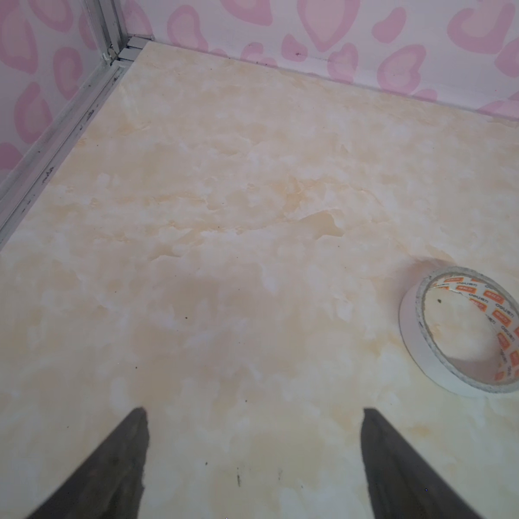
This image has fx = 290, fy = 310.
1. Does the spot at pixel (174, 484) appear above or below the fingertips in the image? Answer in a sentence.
The spot at pixel (174, 484) appears below the fingertips in the image.
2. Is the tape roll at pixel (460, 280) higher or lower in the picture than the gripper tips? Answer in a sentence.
In the picture, the tape roll at pixel (460, 280) appears higher than the gripper tips.
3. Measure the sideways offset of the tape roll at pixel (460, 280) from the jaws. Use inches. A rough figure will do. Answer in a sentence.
The left/right displacement of the tape roll relative to the tool tip is 7 inches right.
